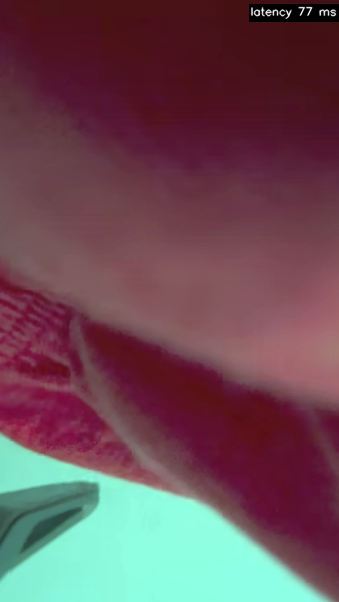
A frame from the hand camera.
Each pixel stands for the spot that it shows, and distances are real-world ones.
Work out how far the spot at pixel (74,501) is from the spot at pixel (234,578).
about 0.519 m
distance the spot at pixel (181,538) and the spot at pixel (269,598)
about 0.121 m
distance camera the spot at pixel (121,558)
about 0.543 m
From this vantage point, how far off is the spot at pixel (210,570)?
about 0.519 m
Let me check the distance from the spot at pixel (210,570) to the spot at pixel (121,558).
about 0.114 m
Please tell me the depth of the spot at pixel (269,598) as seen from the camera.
about 0.497 m
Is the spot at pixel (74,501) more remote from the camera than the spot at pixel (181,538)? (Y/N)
N
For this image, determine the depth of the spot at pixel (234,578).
about 0.511 m
